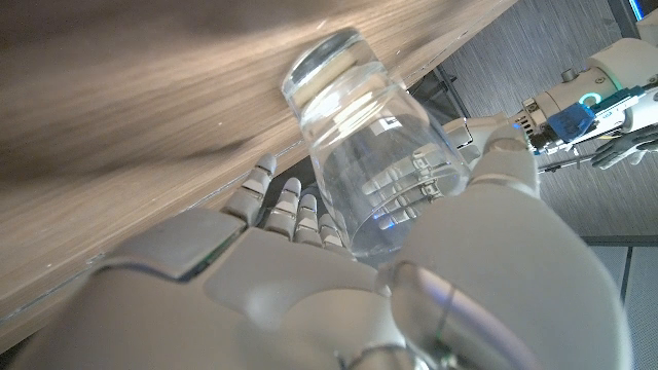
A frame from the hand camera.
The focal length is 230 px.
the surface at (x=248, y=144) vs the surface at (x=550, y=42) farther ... surface at (x=550, y=42)
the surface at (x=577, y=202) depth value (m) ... 1.7
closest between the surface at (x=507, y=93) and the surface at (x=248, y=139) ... surface at (x=248, y=139)
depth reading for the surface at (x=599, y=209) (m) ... 1.7
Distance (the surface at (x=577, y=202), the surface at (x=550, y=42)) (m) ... 1.1
